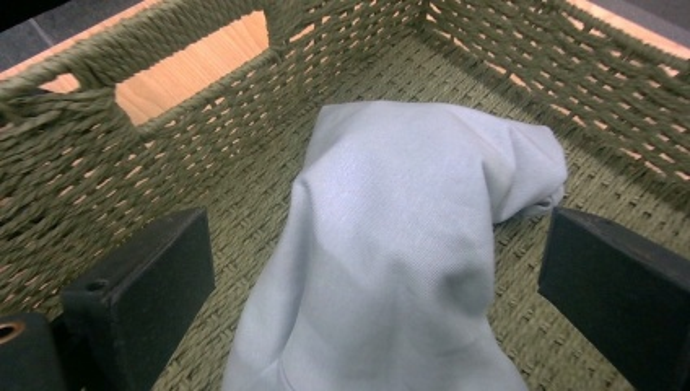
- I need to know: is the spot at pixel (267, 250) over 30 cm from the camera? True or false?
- False.
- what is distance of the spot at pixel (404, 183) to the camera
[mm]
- Roughly 126 mm.
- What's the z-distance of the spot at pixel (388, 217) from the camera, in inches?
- Roughly 4.7 in.
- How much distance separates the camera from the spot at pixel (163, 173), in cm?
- Roughly 19.0 cm.
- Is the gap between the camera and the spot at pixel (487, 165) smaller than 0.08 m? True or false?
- False.
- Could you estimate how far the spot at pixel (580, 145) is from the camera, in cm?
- Roughly 24.0 cm.
